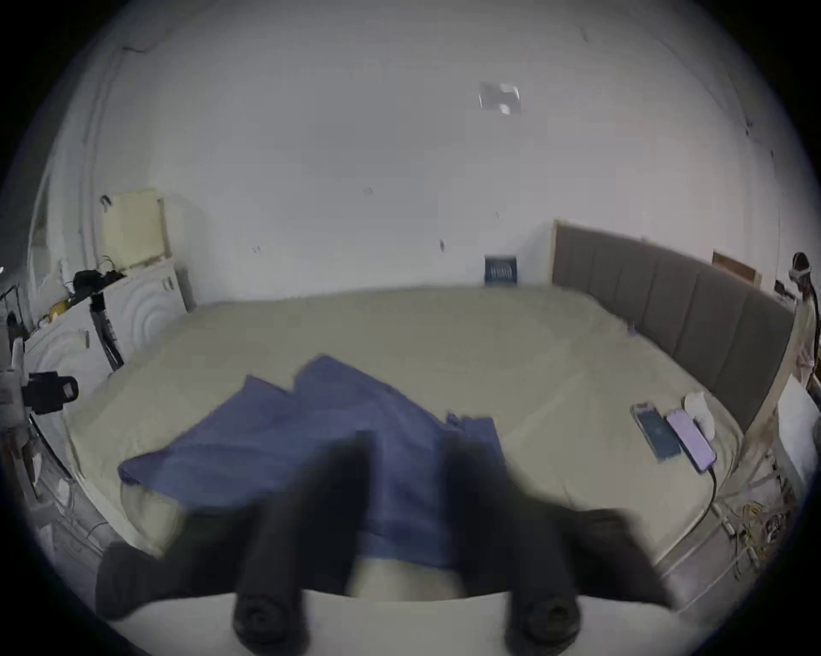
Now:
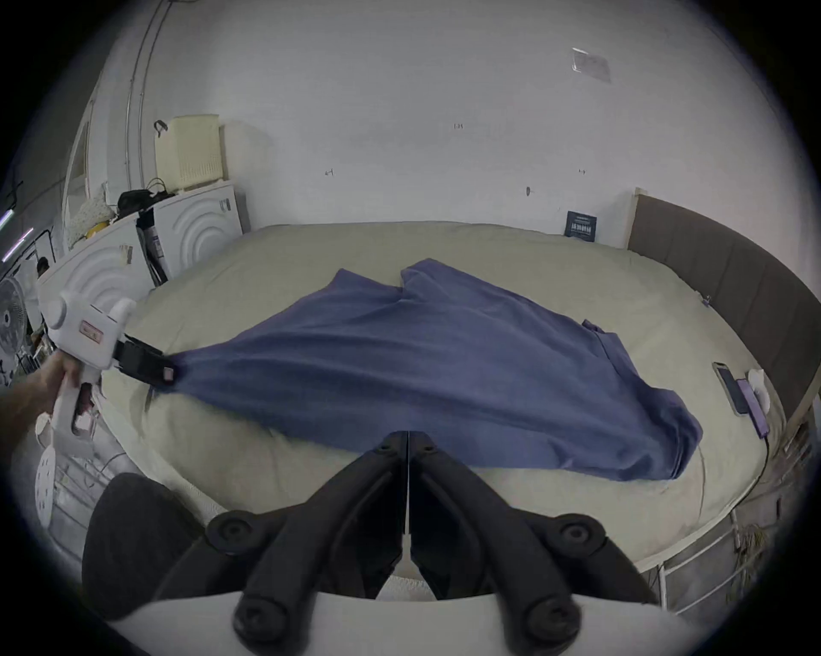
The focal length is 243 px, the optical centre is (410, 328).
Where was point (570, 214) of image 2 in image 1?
[487, 260]
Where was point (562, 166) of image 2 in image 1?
[476, 213]
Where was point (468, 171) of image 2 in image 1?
[382, 235]
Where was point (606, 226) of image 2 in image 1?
[528, 263]
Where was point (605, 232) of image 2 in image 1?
[527, 270]
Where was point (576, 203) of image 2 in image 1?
[494, 246]
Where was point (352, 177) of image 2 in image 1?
[277, 252]
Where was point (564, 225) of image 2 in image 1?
[483, 272]
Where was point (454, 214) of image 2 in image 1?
[374, 279]
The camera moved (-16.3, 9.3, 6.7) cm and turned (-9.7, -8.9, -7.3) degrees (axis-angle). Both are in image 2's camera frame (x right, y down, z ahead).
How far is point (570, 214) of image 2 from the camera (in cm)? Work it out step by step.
In image 1: (487, 260)
Lens distortion: too large to triangulate
Estimated depth: about 94.2 cm
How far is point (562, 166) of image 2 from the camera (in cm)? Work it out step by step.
In image 1: (476, 213)
Lens distortion: too large to triangulate
Estimated depth: about 82.2 cm
